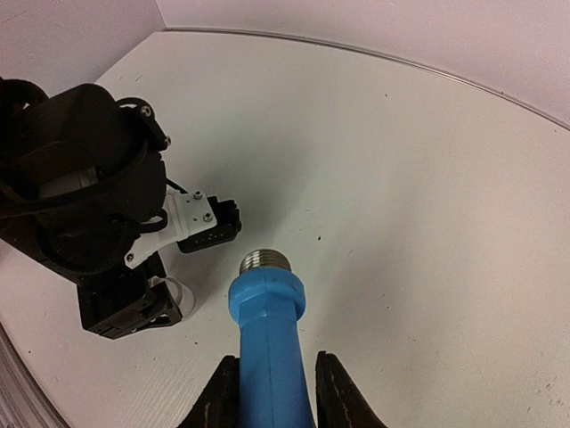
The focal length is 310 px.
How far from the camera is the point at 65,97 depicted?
0.328ft

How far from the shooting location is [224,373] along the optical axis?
3.08 inches

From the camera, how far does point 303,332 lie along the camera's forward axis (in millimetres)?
274

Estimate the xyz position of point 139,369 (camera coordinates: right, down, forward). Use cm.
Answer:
(-14.7, 16.3, 27.2)

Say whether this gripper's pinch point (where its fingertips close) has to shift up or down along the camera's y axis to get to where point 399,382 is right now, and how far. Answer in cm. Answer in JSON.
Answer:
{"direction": "down", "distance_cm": 10.0}

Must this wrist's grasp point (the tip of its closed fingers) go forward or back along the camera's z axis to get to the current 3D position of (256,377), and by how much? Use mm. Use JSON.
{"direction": "back", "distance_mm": 22}

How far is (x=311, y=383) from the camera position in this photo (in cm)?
24.8

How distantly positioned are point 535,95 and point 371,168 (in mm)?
369

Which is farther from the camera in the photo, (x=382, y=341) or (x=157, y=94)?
(x=157, y=94)

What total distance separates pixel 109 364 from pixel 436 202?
1.346 ft

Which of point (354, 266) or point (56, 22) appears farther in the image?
point (56, 22)

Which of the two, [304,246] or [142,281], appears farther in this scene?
[304,246]

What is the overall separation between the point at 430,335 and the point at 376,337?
2.12 inches

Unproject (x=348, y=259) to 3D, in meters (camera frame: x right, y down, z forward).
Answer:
(0.071, 0.045, 0.303)

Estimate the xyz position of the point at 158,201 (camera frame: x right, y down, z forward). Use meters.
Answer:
(-0.062, -0.007, 0.150)

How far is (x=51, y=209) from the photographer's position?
11.3 centimetres

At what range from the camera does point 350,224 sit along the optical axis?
322mm

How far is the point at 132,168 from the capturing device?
0.408 feet

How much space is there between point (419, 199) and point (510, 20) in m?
0.342

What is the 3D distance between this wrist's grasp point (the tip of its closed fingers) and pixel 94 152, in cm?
10.7

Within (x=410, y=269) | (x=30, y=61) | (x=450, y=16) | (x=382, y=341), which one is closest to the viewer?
(x=382, y=341)

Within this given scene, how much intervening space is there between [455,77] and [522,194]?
0.824 feet

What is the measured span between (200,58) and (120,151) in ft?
1.714

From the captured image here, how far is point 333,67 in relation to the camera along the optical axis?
0.468m

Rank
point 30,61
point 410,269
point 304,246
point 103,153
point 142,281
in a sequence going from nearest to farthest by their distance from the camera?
point 103,153 → point 142,281 → point 410,269 → point 304,246 → point 30,61

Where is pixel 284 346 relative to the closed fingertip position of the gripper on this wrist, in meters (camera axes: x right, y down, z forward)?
(-0.001, -0.015, -0.014)

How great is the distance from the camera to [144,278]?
19.8 cm
